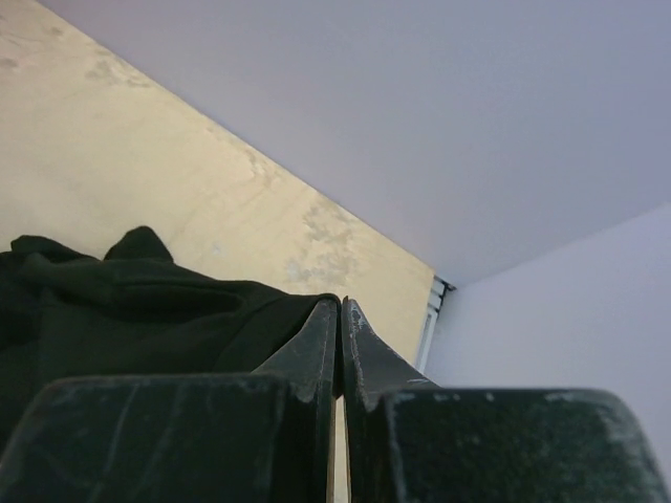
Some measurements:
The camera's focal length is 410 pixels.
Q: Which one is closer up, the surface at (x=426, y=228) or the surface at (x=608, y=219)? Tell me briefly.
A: the surface at (x=608, y=219)
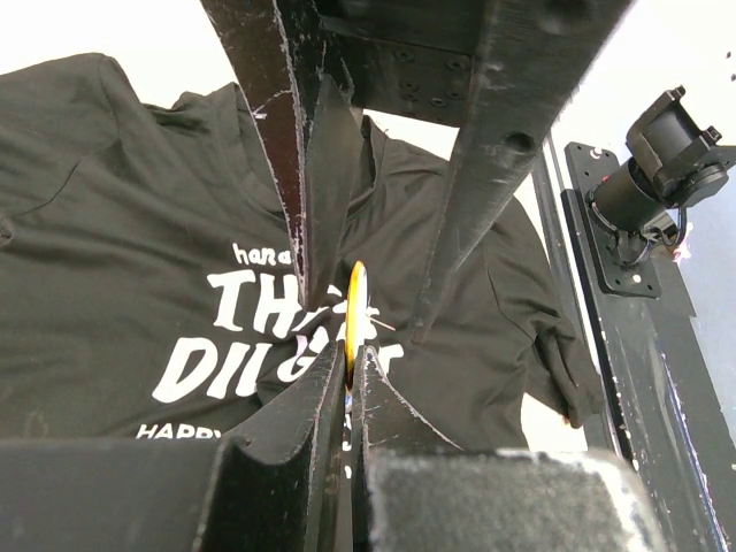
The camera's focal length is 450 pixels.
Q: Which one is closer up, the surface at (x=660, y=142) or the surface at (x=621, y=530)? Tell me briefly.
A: the surface at (x=621, y=530)
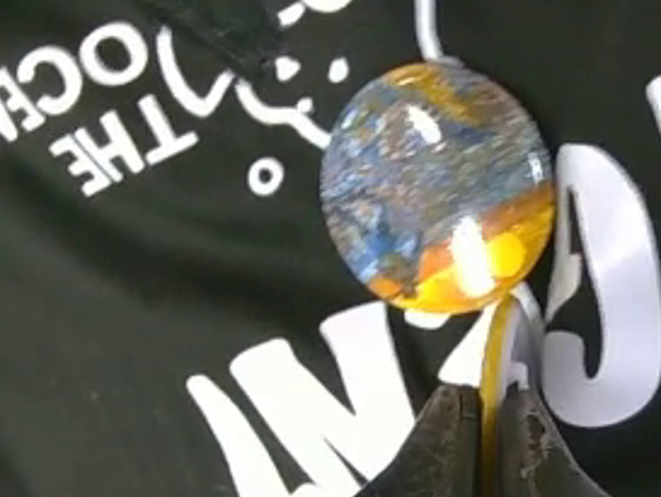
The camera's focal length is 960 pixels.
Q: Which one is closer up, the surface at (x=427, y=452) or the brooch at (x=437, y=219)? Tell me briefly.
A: the surface at (x=427, y=452)
